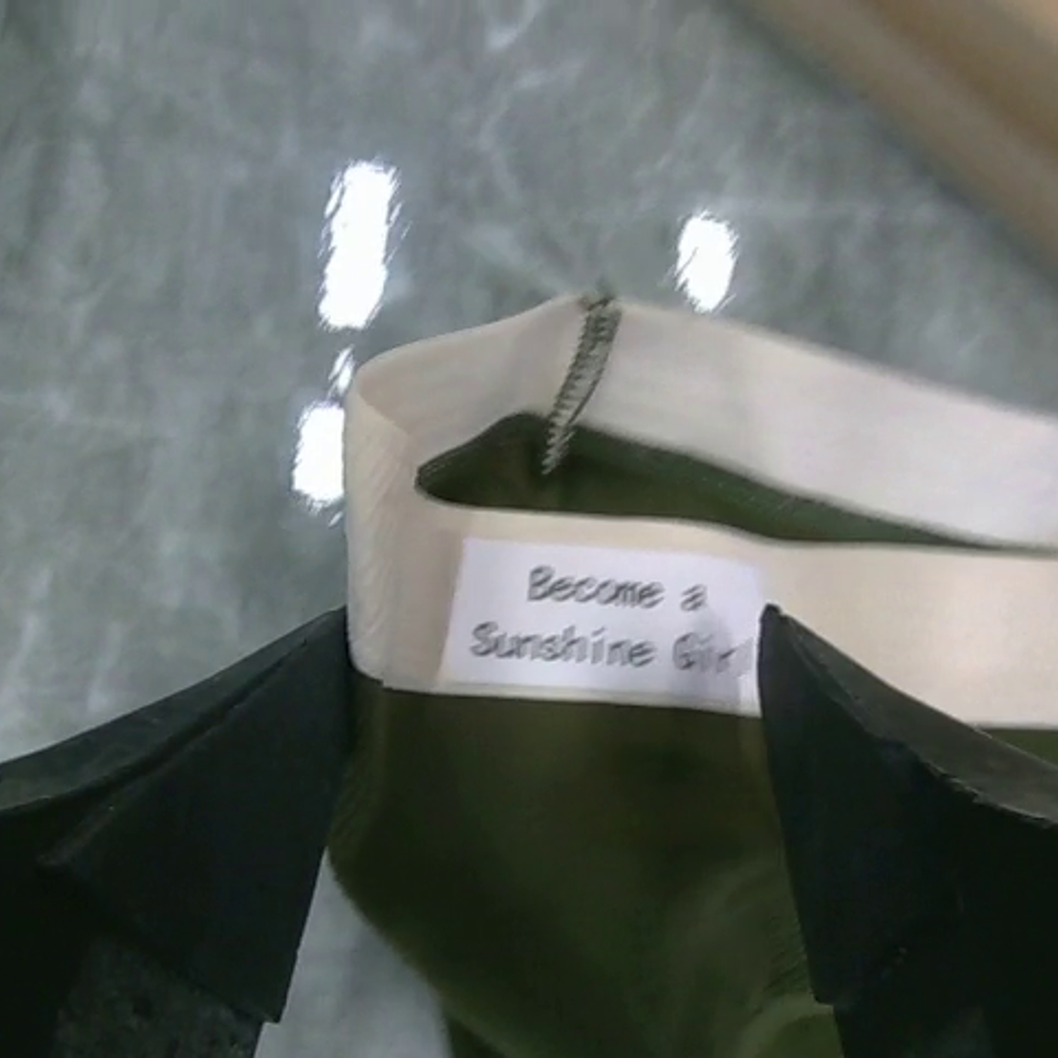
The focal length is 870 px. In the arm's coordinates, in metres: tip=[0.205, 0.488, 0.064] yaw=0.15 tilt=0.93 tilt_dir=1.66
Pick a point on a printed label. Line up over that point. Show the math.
Printed label: at (602, 620)
Spot straight below the gripper: (553, 631)
Offset right in the picture ~ 0.008 m
Offset up in the picture ~ 0.002 m
Picture right, in the arm's axes = (cos(yaw), sin(yaw)) = (cos(0.15), sin(0.15)) = (0.989, 0.149)
Picture up, in the arm's axes = (-sin(yaw), cos(yaw)) = (-0.149, 0.989)
Move = offset right * picture right + offset up * picture up = 0.008 * (0.989, 0.149) + 0.002 * (-0.149, 0.989) = (0.008, 0.003) m
Target = tip + move = (0.205, 0.488) + (0.008, 0.003) = (0.213, 0.491) m
Distance to move = sqrt(0.008**2 + 0.003**2) = 0.009 m
Lined up already (within 0.02 m)? 0.009 < 0.02, so yes
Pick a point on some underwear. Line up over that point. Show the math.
Underwear: at (527, 904)
Spot straight below the gripper: (553, 631)
Offset right in the picture ~ -0.004 m
Offset up in the picture ~ -0.056 m
Picture right, in the arm's axes = (cos(yaw), sin(yaw)) = (cos(0.15), sin(0.15)) = (0.989, 0.149)
Picture up, in the arm's axes = (-sin(yaw), cos(yaw)) = (-0.149, 0.989)
Move = offset right * picture right + offset up * picture up = -0.004 * (0.989, 0.149) + (-0.056) * (-0.149, 0.989) = (0.004, -0.056) m
Target = tip + move = (0.205, 0.488) + (0.004, -0.056) = (0.209, 0.432) m
Distance to move = sqrt(0.004**2 + (-0.056)**2) = 0.056 m
Lined up already (within 0.02 m)? 0.056 >= 0.02, so no
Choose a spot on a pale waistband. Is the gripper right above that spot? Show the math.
Pale waistband: at (922, 472)
Spot straight below the gripper: (553, 631)
Offset right in the picture ~ 0.082 m
Offset up in the picture ~ 0.033 m
Picture right, in the arm's axes = (cos(yaw), sin(yaw)) = (cos(0.15), sin(0.15)) = (0.989, 0.149)
Picture up, in the arm's axes = (-sin(yaw), cos(yaw)) = (-0.149, 0.989)
Move = offset right * picture right + offset up * picture up = 0.082 * (0.989, 0.149) + 0.033 * (-0.149, 0.989) = (0.076, 0.045) m
Target = tip + move = (0.205, 0.488) + (0.076, 0.045) = (0.281, 0.533) m
Distance to move = sqrt(0.076**2 + 0.045**2) = 0.088 m
Lined up (within 0.02 m)? 0.088 >= 0.02, so no
